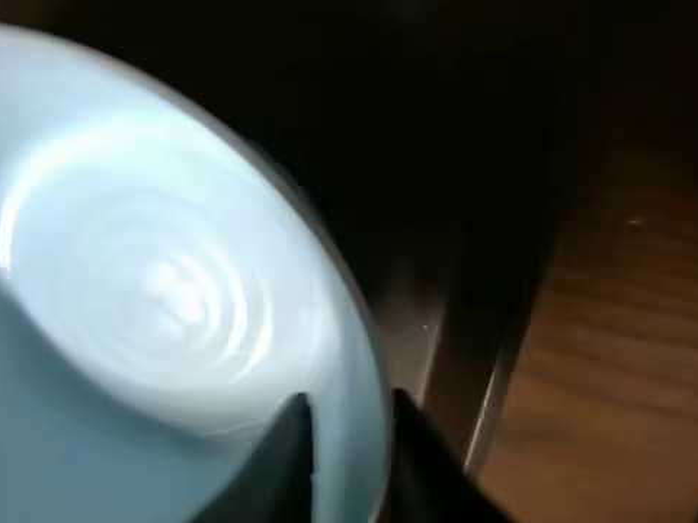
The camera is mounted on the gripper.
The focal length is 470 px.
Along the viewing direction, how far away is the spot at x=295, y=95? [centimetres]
10.5 cm.
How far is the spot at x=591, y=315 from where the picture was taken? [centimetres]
11.9 cm or so.
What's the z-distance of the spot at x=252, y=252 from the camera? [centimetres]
The depth is 11.6 cm.
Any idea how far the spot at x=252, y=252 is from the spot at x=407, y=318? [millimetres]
I'd say 43 mm.
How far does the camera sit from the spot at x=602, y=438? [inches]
Depth: 5.1 in.
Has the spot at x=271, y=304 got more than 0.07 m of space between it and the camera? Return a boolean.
true
